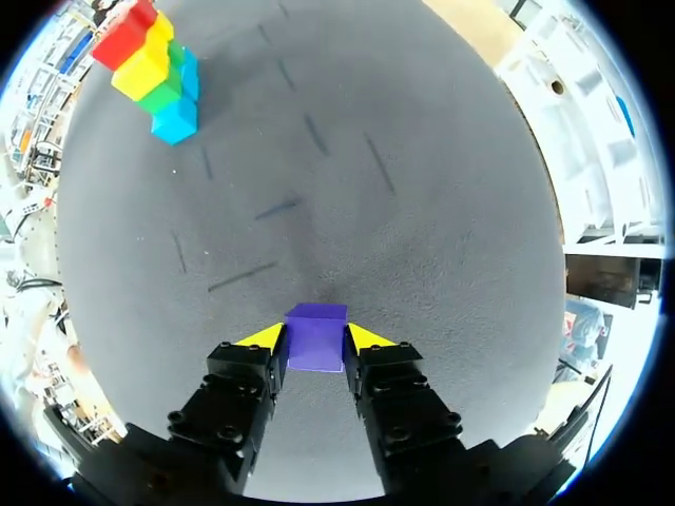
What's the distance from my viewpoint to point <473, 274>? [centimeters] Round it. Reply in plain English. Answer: Point <473, 274> sits 14 cm from the camera.
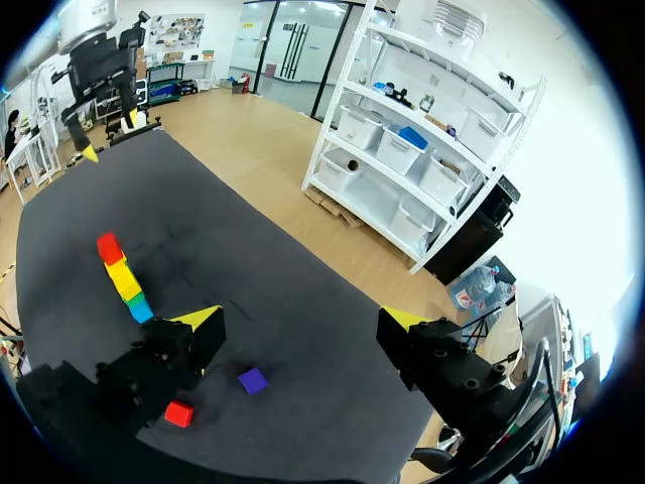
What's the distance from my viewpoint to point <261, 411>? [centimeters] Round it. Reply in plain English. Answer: Point <261, 411> sits 22 cm from the camera.
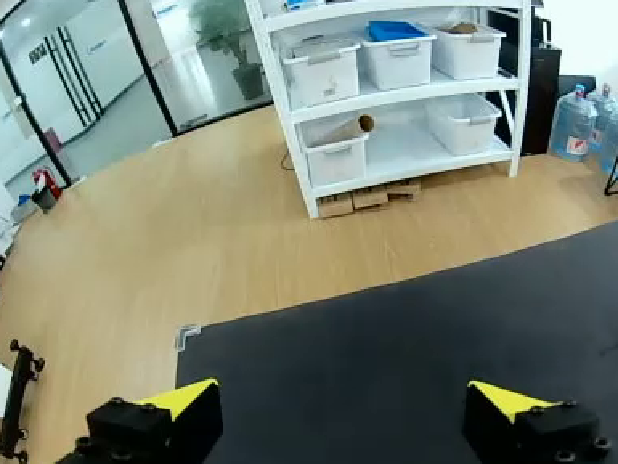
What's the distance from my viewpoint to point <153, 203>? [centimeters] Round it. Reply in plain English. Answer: Point <153, 203> sits 215 cm from the camera.
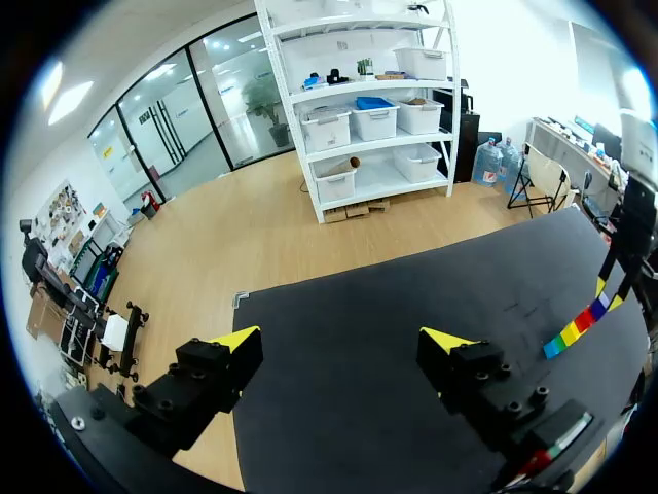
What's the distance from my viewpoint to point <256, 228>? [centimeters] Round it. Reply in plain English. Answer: Point <256, 228> sits 174 cm from the camera.
